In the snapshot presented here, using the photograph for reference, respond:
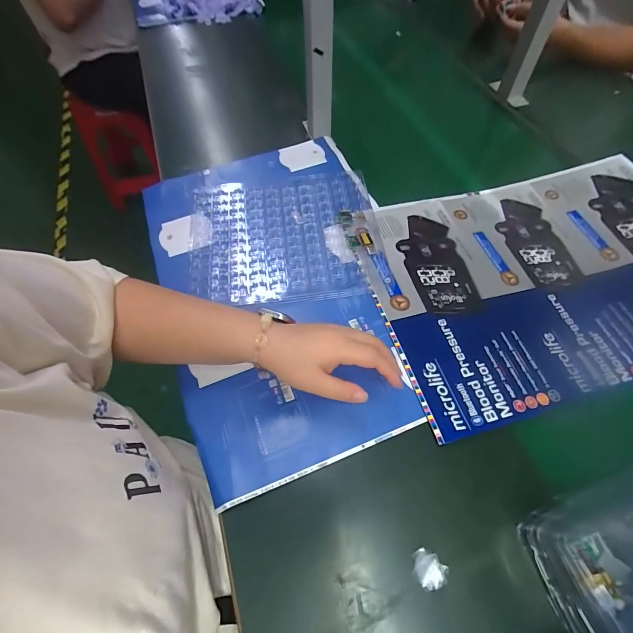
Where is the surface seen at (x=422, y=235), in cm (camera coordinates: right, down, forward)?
(16.9, -13.0, 55.5)

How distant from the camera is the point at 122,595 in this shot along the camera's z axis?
8.19 inches

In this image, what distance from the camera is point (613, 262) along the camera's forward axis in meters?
0.546

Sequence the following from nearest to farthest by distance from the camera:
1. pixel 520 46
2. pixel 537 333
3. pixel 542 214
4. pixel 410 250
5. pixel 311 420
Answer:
pixel 311 420 < pixel 537 333 < pixel 410 250 < pixel 542 214 < pixel 520 46

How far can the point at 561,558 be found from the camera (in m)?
0.302

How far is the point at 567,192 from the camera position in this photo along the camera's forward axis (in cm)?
61.6

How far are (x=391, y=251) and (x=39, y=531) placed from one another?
48.7 cm

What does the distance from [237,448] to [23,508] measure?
0.222m

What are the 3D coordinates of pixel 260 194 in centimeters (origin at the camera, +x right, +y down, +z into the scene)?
(-9.5, -20.7, 58.6)

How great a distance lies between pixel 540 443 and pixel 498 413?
0.064 m

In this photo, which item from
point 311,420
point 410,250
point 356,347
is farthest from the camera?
point 410,250

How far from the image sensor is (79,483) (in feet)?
0.689

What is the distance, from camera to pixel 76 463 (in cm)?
21.5

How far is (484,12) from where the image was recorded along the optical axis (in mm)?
908

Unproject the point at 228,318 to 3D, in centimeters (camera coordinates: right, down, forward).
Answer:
(-9.1, 0.3, 35.4)

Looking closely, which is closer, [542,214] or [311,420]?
[311,420]

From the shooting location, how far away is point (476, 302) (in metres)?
0.486

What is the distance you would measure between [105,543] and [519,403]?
422 mm

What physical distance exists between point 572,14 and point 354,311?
1.242m

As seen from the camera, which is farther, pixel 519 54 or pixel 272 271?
pixel 519 54

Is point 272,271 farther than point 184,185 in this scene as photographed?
No

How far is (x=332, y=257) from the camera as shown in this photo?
52.2 centimetres

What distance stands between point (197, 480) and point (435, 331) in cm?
36.3
